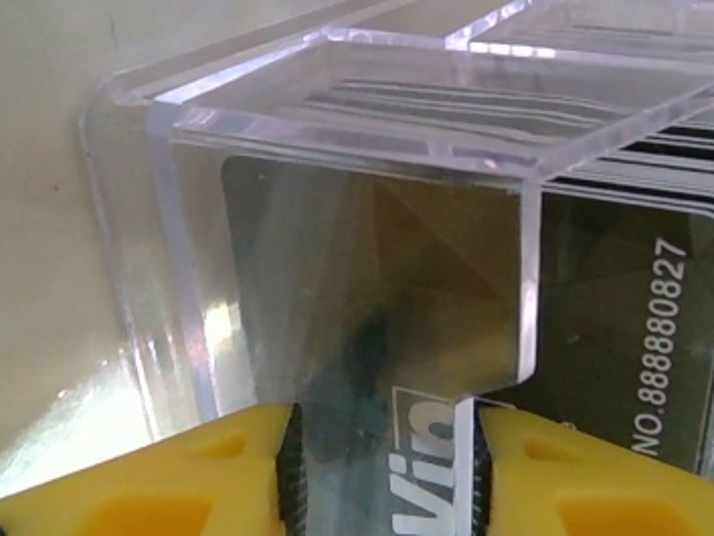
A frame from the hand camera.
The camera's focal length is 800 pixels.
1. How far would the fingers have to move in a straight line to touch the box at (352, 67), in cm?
About 4.7 centimetres
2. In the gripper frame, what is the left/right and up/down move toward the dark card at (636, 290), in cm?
Right 2.4 centimetres, up 2.6 centimetres
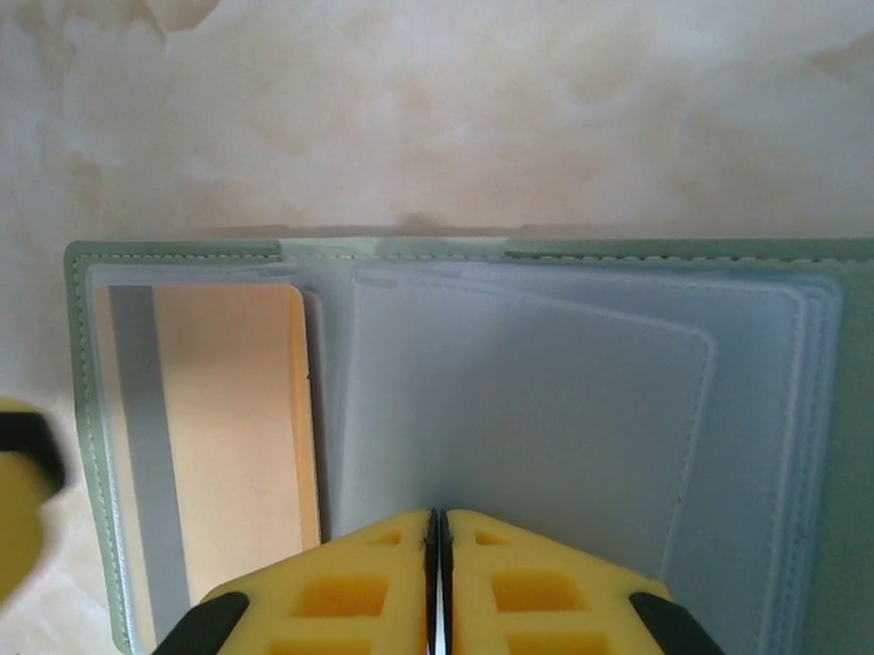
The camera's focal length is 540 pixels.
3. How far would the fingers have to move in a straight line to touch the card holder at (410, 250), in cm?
About 5.0 centimetres
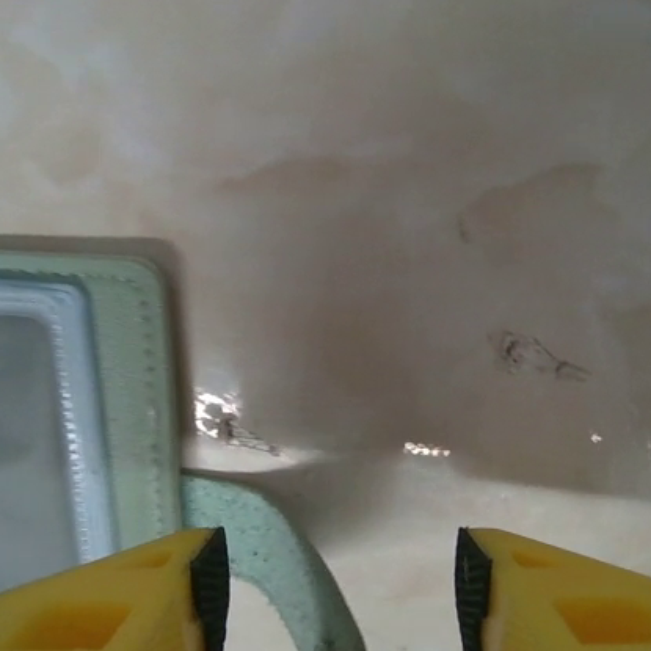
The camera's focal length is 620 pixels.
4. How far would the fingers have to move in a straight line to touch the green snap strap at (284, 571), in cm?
About 2.4 centimetres
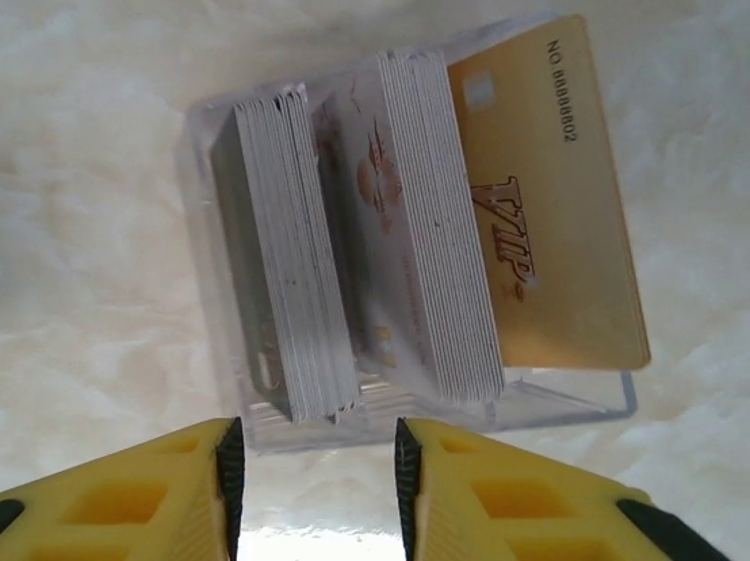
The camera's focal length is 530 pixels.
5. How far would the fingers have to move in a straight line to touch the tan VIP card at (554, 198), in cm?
About 8.2 centimetres
